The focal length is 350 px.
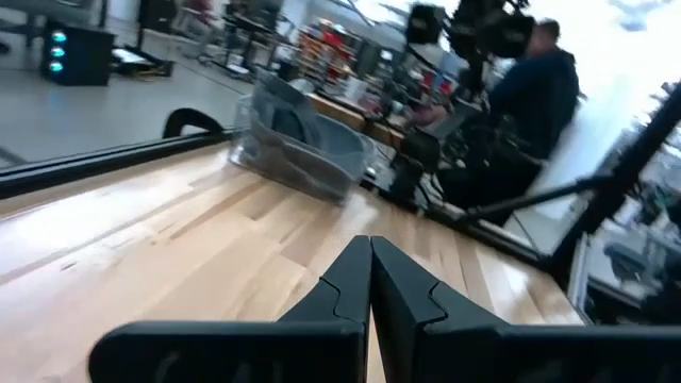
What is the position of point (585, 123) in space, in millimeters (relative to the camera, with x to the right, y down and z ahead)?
(2869, -840, 4031)

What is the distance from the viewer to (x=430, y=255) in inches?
22.95

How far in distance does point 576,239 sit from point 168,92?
4.251m

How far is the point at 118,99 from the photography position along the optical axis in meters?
3.155

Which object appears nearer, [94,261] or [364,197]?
[94,261]

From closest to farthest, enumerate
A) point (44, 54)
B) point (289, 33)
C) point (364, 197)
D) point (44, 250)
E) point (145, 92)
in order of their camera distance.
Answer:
point (44, 250) → point (364, 197) → point (44, 54) → point (145, 92) → point (289, 33)

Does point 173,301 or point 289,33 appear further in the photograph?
point 289,33

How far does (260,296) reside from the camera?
1.117ft

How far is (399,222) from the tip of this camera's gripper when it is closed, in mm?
566

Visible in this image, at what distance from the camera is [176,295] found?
0.301 meters

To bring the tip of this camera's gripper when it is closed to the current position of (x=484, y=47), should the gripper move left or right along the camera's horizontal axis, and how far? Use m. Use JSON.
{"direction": "right", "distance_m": 0.205}

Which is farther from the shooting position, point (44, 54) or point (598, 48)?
point (598, 48)

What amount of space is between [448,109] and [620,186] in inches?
15.44

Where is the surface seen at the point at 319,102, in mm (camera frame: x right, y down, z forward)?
(-125, -495, 1848)

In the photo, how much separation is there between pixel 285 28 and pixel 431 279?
5076 mm

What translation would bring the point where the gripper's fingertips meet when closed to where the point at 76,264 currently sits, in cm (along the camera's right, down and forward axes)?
(-23.6, 4.0, 17.9)

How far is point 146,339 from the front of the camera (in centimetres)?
3.4

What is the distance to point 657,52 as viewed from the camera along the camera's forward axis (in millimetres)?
3602

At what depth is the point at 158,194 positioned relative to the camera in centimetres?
43.1

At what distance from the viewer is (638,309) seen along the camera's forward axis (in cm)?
66.1

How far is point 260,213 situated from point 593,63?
4.692 meters

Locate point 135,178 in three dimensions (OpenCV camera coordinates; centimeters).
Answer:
(-26.8, -2.2, 44.3)

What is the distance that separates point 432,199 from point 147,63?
4.255m

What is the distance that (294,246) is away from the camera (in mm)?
448

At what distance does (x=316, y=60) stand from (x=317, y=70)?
0.400 ft

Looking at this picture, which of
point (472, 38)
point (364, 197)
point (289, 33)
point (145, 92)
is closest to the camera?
point (472, 38)

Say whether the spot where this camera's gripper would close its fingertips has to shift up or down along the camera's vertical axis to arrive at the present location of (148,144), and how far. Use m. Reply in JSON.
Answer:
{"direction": "up", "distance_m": 0.095}
